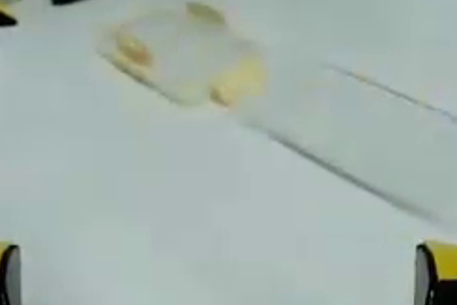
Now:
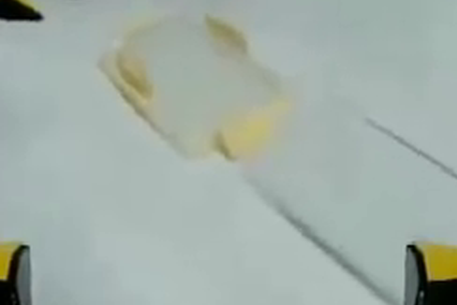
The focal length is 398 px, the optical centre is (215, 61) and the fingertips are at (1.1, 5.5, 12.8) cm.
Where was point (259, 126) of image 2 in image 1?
[247, 79]
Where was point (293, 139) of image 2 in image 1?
[276, 86]
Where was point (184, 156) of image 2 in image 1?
[183, 106]
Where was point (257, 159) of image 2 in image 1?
[249, 104]
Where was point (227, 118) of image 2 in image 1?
[218, 77]
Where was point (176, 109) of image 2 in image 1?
[173, 74]
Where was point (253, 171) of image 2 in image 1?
[246, 112]
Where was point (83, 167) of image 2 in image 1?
[96, 127]
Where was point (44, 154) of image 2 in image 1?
[59, 123]
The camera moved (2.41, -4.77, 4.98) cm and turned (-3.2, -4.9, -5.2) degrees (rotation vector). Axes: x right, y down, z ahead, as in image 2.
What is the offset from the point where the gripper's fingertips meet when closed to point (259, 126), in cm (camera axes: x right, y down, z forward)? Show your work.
Same point in image 1: (247, 79)
Lens distortion: small
Corrected for the turn = (247, 79) rotated by (3.2, 4.9, 5.2) degrees = (281, 61)
Disparity in y = 61 - 126 = -65 px
Pixels from centre = 61 - 61 = 0 px
Depth = (focal length × move down - pixels from centre × move ahead) / disparity = (398 × (-4.77) - 0 × 4.98) / (-65) = (-1898.46 - 0) / (-65) = -1898.46 / (-65) = 29.2 cm
Right of the camera = (x - centre x) × depth / focal length = (259 - 215) × 29.2 / 398 = 3.2 cm
Down from the camera = (y - centre y) × depth / focal length = (126 - 61) × 29.2 / 398 = 4.8 cm
Offset = (right, down, depth) - fingertips = (3.2, 4.8, 29.2) - (1.1, 5.5, 12.8) = (2.1, -0.7, 16.4) cm
Between the fingers? no
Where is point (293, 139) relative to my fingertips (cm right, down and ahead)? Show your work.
Same point in image 1: (276, 86)
Lens distortion: small
Corrected for the turn = (276, 86) rotated by (3.2, 4.9, 5.2) degrees = (310, 71)
Disparity in y = 71 - 139 = -68 px
Pixels from centre = 71 - 61 = 10 px
Depth = (focal length × move down - pixels from centre × move ahead) / disparity = (398 × (-4.77) - 10 × 4.98) / (-68) = (-1898.46 - 49.8) / (-68) = -1948.26 / (-68) = 28.7 cm
Right of the camera ≈ 5.8 cm
Down from the camera ≈ 5.8 cm
Offset = (right, down, depth) - fingertips = (5.8, 5.8, 28.7) - (1.1, 5.5, 12.8) = (4.7, 0.3, 15.9) cm
Between the fingers? no
